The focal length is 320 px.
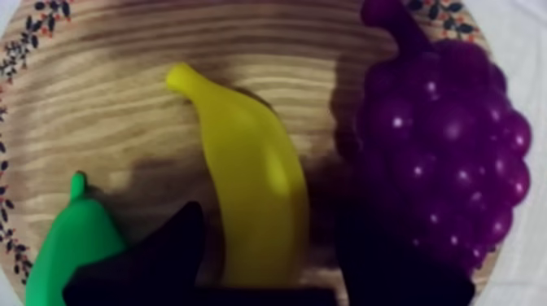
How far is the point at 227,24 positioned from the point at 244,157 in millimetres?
58

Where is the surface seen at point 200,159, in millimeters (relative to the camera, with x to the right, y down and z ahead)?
(-36, 2, 135)

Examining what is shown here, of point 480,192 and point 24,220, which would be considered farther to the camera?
point 24,220

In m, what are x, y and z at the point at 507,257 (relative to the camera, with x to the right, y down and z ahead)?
(0.144, 0.066, 0.157)

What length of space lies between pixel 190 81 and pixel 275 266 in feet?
0.249

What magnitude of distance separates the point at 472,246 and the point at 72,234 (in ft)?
0.521

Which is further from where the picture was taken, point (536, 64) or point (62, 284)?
point (536, 64)

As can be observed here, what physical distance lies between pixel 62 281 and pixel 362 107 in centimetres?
13.3

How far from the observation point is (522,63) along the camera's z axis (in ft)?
0.445

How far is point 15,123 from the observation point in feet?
0.399

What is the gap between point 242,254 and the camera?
110 millimetres

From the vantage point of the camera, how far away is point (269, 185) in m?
0.107

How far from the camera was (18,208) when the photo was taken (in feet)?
0.428

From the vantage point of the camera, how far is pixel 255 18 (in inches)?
4.84

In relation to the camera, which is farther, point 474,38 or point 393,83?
point 474,38

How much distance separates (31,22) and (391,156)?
17.4 cm

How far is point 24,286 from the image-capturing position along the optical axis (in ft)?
0.448

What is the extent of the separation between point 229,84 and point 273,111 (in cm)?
2.2

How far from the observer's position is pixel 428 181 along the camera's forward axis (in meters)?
0.091

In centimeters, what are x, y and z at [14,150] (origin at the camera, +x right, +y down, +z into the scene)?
(-14.4, -0.2, 12.5)

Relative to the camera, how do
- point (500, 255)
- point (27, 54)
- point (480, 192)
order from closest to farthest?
point (480, 192)
point (27, 54)
point (500, 255)

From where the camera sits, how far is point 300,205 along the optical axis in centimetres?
11.3

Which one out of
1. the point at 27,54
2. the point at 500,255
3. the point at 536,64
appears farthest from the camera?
the point at 500,255
